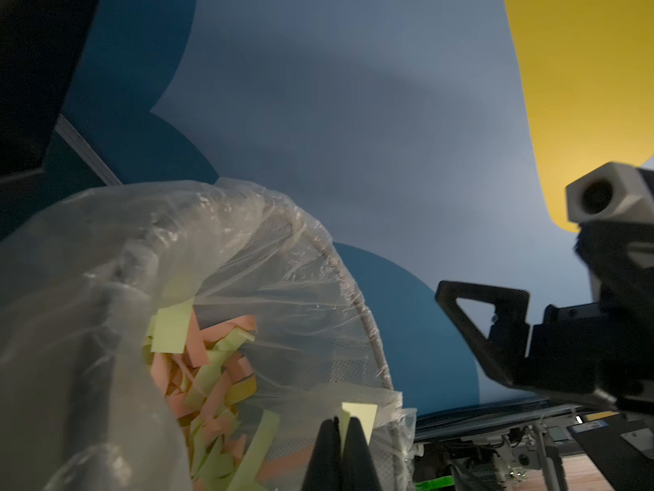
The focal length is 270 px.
- In gripper-forward terms, how far away is the bag-lined bin at 298,255 from the tips? [cm] Round it. Answer in JSON.
- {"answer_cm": 14}
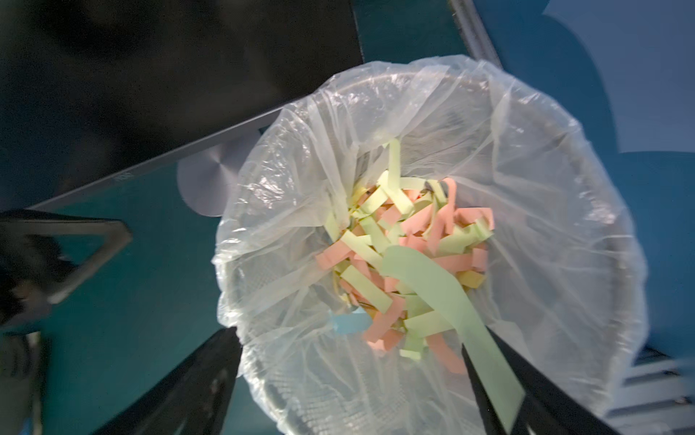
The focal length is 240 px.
- In gripper-forward terms, how far away is the lined bin at 564,157 from the tips? [cm] Round it. Answer in JSON.
- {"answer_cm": 8}
